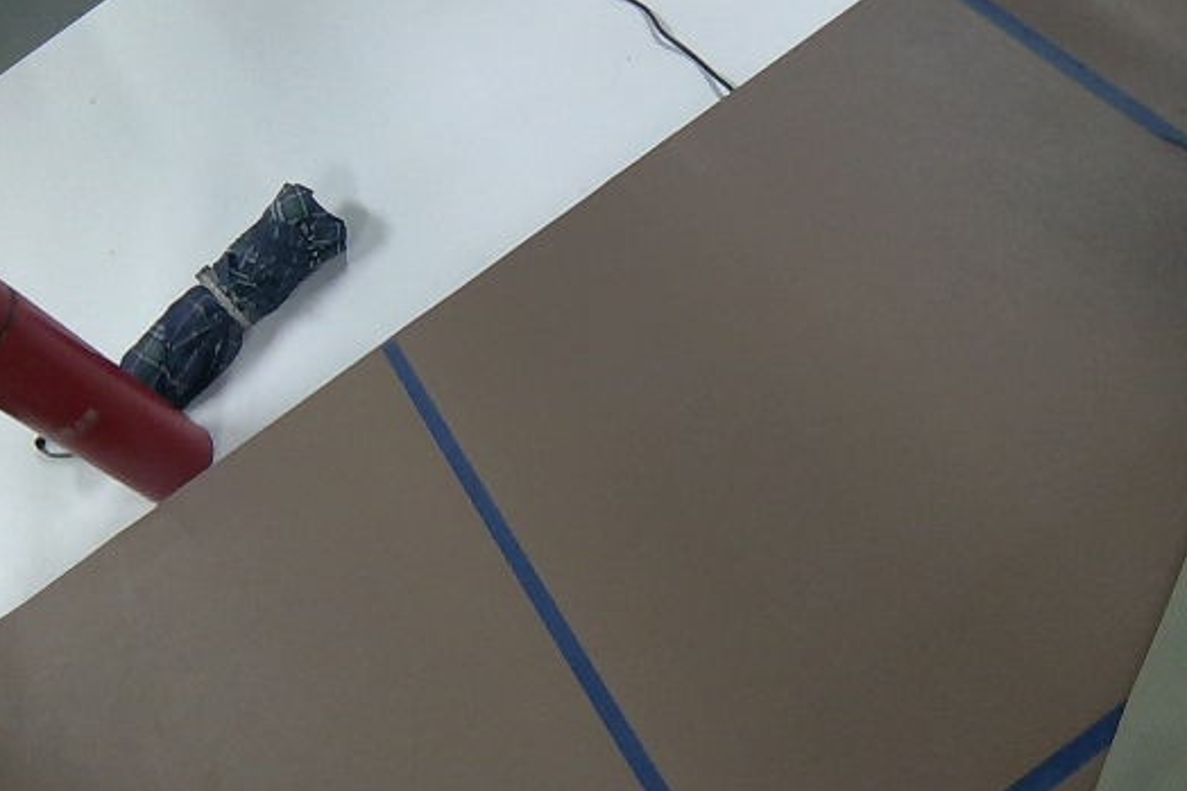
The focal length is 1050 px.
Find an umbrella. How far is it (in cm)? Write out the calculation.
Pixel: (186, 350)
Edge pixels: (206, 268), (257, 319)
Size in the image = √((257 − 206)² + (319 − 268)²) = 72 px
Actual size ≈ 5.7 cm
Depth = focal length × actual size / size in the image = 1050 × 5.7 / 72 = 83.1 cm
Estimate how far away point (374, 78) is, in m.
0.91
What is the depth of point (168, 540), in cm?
62.2
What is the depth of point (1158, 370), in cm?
49.5
